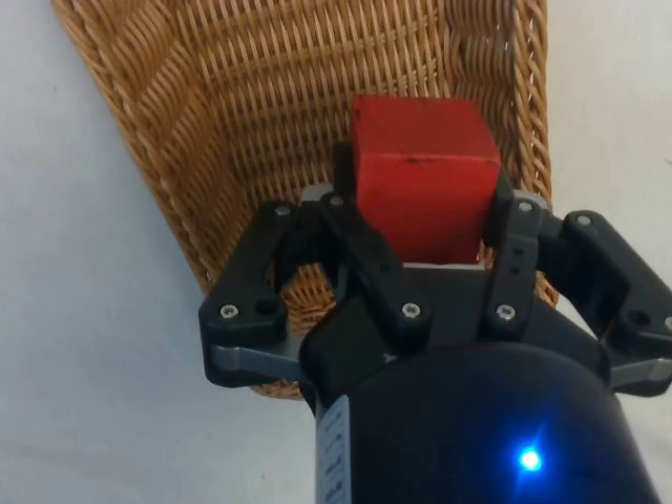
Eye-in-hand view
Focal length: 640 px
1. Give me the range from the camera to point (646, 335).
around 144 mm
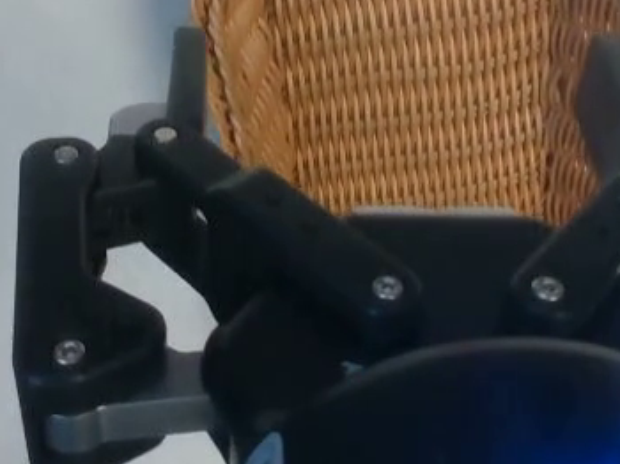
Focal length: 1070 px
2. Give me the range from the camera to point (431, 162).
around 543 mm
